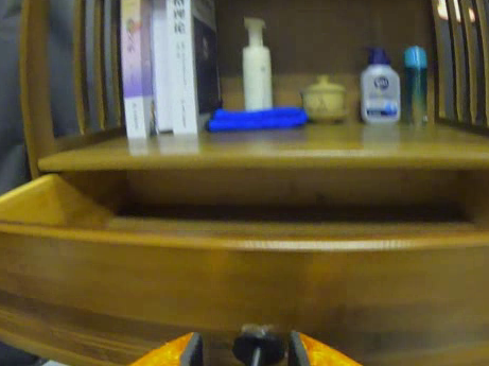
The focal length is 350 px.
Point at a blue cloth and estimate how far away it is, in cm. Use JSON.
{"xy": [258, 120], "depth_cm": 44.6}
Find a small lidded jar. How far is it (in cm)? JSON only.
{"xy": [325, 101], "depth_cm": 48.9}
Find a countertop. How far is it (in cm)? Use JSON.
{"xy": [299, 149], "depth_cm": 29.4}
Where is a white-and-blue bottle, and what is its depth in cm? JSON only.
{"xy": [379, 88], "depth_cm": 47.3}
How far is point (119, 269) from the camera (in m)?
0.154
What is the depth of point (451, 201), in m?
0.421
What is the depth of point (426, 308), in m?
0.143
